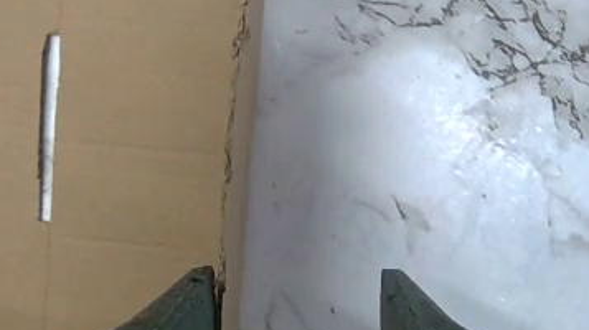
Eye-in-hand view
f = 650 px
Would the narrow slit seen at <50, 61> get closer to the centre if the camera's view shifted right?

no

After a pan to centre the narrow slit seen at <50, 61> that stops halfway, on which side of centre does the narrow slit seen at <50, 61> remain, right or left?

left

